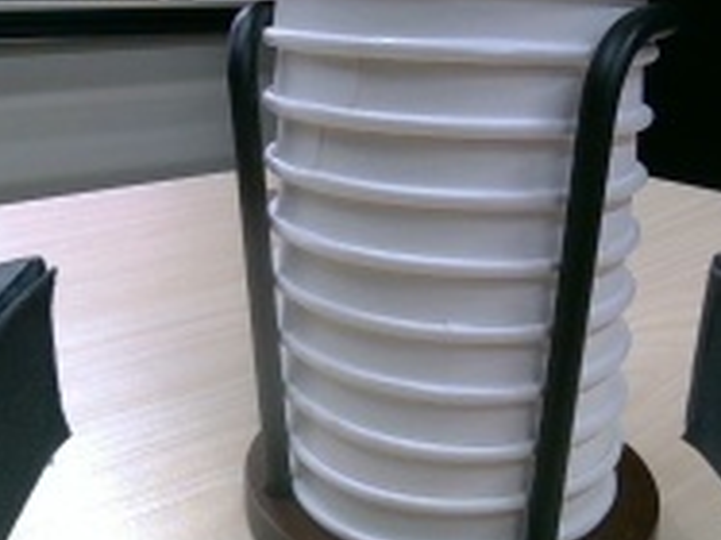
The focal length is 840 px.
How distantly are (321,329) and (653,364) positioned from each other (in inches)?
7.29

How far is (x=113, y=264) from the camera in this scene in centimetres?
41.5

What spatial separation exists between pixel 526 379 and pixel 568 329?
1.5 cm

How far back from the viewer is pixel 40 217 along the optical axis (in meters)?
0.489

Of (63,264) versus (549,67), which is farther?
(63,264)

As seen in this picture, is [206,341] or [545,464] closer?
[545,464]

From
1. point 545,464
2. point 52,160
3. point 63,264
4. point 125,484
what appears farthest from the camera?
point 52,160

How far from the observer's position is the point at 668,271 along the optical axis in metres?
0.431

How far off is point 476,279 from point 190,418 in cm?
13.9

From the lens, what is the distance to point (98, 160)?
153.6 cm

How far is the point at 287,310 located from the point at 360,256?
33 mm

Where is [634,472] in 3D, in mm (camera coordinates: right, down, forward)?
(71, 53, 226)

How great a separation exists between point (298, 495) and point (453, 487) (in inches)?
1.70

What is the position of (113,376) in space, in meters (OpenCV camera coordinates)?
(-0.090, 0.039, 0.299)

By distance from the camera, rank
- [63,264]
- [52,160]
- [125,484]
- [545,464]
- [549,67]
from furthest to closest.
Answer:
[52,160], [63,264], [125,484], [545,464], [549,67]

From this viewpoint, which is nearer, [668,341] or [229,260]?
[668,341]

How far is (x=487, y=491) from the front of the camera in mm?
184

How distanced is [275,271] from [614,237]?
0.076m

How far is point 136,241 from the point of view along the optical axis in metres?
0.453

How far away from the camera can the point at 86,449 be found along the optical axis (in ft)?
0.821

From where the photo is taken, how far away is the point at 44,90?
143.8 centimetres

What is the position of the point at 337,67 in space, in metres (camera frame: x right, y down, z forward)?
(-0.005, -0.040, 0.165)

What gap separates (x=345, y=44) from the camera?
159 millimetres
